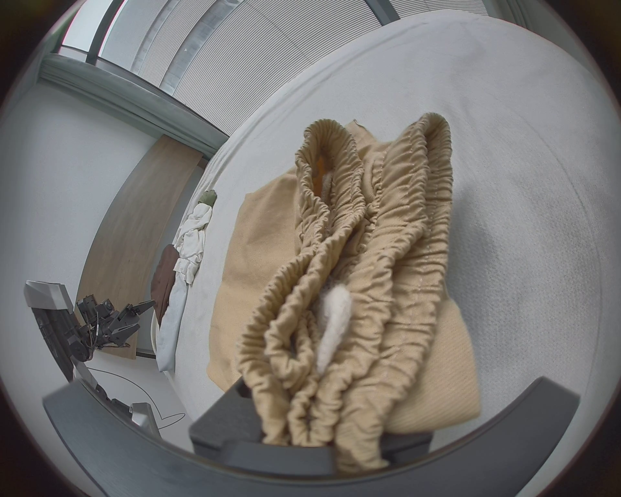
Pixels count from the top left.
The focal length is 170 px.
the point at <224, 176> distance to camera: 20.4 in
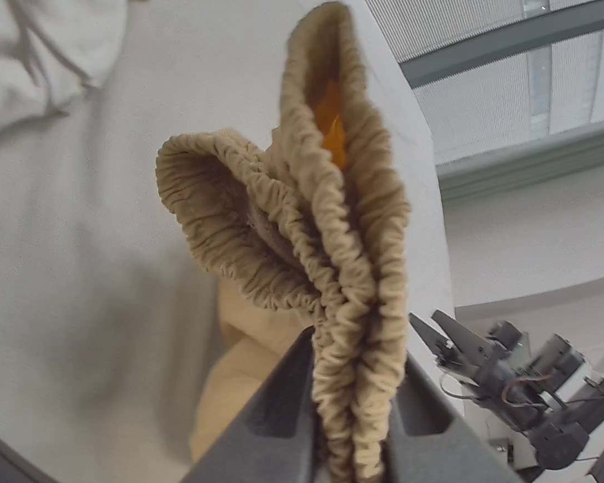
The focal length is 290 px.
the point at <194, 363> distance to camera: 7.5 in
